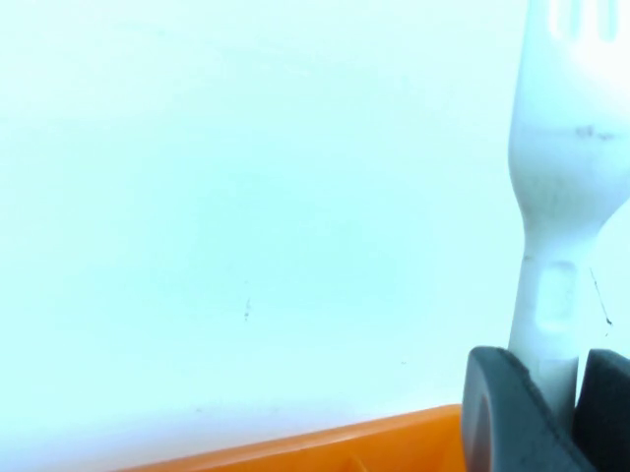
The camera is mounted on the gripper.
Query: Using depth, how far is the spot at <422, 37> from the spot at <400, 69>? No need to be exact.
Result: 2 centimetres
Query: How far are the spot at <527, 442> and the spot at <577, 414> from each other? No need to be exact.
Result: 4 centimetres
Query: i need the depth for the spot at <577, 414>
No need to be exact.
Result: 11 centimetres
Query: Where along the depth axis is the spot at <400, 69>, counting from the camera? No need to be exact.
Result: 31 centimetres
